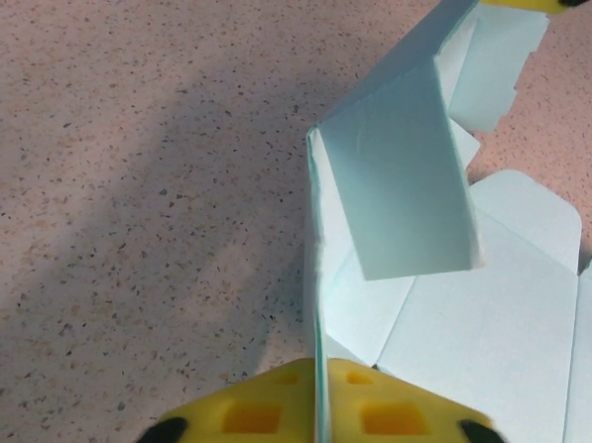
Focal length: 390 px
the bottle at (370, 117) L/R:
Not visible.
